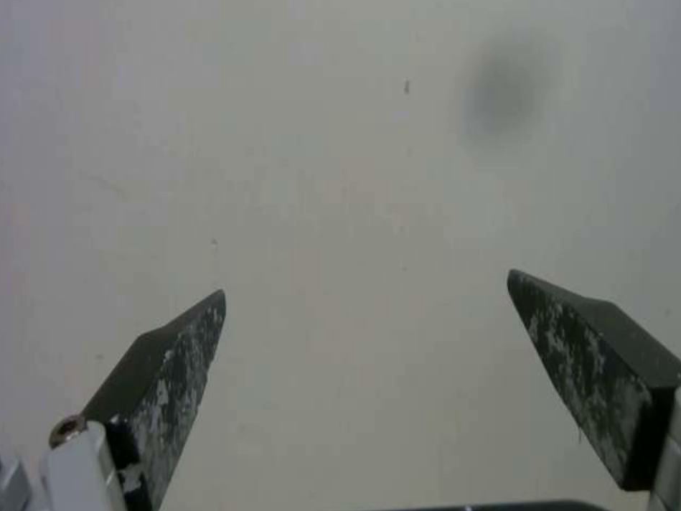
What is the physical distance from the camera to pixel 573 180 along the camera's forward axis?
20.17 inches

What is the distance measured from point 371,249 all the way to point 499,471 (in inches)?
13.75

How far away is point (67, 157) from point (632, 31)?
743 mm

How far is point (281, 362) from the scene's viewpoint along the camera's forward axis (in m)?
0.449

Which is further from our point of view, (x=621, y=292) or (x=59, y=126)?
(x=621, y=292)

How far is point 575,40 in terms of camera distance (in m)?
0.485

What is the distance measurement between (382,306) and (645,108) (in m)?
0.463

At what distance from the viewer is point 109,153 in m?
0.376

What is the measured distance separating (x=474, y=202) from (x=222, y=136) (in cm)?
33.3

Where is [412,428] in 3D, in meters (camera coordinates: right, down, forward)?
(0.103, 0.189, 0.505)

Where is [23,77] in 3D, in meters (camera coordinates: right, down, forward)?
(-0.320, -0.135, 0.350)

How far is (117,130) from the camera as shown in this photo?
375mm

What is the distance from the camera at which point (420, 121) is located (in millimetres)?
450

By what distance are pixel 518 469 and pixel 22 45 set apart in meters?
0.760

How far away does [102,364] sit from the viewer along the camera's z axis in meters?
0.402

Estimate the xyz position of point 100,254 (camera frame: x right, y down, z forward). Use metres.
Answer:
(-0.268, -0.001, 0.386)

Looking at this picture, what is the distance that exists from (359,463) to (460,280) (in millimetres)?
241

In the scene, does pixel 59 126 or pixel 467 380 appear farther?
pixel 467 380

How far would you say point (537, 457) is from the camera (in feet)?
1.839

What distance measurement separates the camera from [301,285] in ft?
1.450
